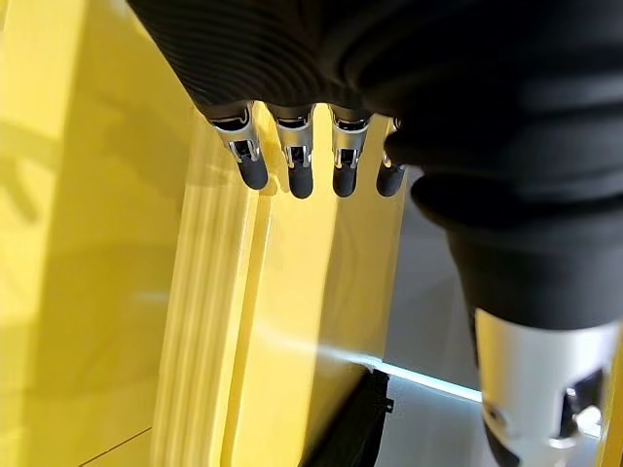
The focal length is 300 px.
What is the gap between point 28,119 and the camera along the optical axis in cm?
23.8

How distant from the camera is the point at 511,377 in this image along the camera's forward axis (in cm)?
6.5

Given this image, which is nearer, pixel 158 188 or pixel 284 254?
pixel 284 254

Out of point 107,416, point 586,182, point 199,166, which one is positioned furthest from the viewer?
point 107,416

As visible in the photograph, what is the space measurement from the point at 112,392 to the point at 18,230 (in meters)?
0.193

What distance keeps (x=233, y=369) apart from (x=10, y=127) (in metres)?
0.260

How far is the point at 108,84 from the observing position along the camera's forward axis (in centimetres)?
28.6

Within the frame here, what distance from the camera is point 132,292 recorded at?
13.31 inches

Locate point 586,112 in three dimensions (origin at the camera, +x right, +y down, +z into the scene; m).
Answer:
(0.036, -0.019, 0.041)

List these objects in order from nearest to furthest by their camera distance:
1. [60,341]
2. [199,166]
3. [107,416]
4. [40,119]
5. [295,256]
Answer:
[199,166] → [295,256] → [40,119] → [60,341] → [107,416]

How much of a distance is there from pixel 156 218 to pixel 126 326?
0.406 feet

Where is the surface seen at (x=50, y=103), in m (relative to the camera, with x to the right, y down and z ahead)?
(-0.220, -0.121, 0.249)

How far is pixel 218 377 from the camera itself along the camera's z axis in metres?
0.134

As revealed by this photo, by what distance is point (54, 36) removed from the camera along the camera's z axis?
24.3 cm

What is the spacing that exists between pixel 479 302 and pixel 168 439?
5.72 inches

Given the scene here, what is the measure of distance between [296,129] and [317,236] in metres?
0.105

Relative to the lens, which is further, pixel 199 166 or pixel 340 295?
pixel 340 295

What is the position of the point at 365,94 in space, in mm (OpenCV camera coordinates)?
(9, -30, 59)

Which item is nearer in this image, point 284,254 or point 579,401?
point 579,401

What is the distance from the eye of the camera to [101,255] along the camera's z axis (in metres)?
0.304

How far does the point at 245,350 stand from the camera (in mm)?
154

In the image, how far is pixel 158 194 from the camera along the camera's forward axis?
348 mm

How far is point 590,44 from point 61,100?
1.141 feet
